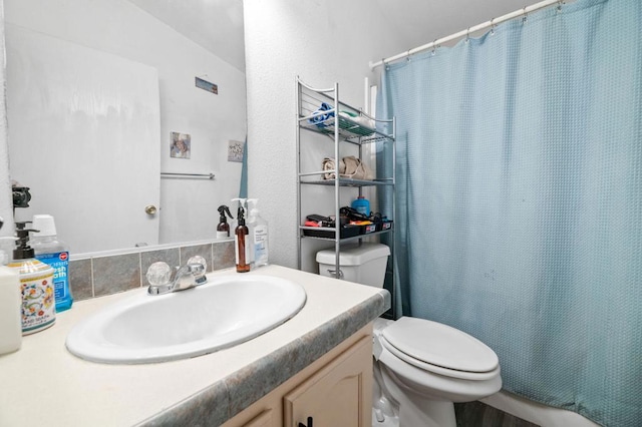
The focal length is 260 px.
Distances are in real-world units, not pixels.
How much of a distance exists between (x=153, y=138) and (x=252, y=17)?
577mm

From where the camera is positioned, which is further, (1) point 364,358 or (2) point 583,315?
(2) point 583,315

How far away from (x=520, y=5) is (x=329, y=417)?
218 centimetres

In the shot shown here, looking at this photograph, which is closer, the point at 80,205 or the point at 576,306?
the point at 80,205

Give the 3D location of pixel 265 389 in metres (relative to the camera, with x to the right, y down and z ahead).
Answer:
(-0.08, 0.24, 0.36)

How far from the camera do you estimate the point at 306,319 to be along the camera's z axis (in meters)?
0.49

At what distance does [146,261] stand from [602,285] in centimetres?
159

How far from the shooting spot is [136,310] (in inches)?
21.2

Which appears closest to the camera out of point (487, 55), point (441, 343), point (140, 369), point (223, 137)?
point (140, 369)

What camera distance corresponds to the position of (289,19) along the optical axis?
1038mm

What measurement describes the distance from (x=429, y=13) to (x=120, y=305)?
2.04 metres

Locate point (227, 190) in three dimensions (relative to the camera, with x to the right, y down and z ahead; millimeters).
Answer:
(-305, -73, 847)

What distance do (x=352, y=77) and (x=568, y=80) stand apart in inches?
37.2

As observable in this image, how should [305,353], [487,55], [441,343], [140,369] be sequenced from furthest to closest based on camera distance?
[487,55], [441,343], [305,353], [140,369]

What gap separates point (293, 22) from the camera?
1.06 metres

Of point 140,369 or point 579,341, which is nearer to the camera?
point 140,369

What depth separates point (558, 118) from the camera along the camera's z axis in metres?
1.10

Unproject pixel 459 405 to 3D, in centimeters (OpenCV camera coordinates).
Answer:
(69, 95, 129)

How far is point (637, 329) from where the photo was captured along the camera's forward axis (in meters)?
0.95

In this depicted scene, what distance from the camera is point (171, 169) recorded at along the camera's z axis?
2.35 feet

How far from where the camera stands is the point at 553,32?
3.60 feet

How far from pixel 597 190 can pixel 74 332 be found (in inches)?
63.9

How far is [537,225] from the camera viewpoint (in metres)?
1.13
